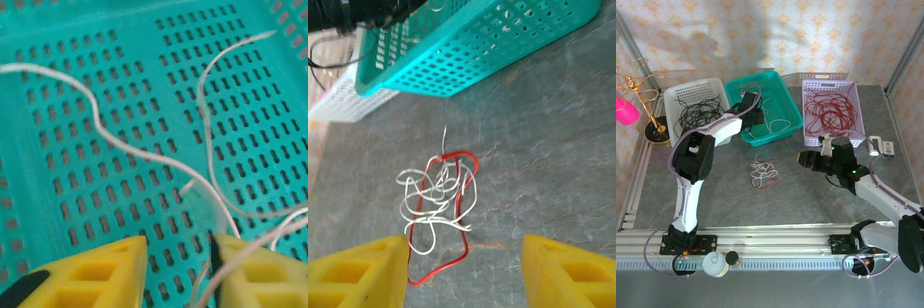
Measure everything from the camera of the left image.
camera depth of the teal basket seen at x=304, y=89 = 18.2 cm.
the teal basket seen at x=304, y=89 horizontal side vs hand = Right.
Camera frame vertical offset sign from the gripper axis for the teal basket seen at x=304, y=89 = Up.
